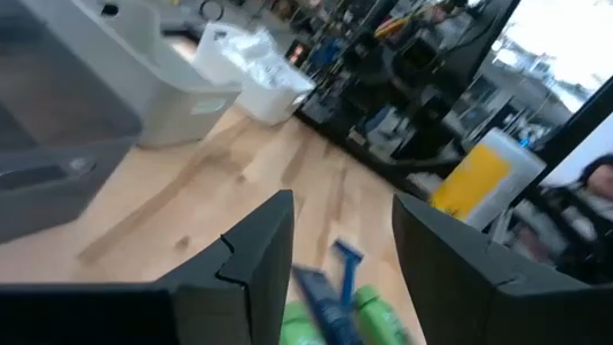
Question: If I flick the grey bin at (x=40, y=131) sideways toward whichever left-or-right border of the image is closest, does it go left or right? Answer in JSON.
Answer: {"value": "left"}

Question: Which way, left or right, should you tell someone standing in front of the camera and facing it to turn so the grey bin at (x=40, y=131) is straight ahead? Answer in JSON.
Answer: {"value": "right"}

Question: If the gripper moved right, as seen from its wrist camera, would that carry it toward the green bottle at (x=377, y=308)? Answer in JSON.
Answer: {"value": "yes"}

